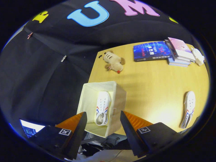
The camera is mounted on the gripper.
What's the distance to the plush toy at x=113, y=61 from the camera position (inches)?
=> 20.4 inches
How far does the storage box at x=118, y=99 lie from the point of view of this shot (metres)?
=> 0.302 metres
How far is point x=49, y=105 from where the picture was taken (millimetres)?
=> 614 millimetres
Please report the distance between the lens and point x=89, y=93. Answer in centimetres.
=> 42.6 centimetres
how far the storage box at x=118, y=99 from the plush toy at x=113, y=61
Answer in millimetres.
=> 330 millimetres
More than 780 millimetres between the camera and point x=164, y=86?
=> no
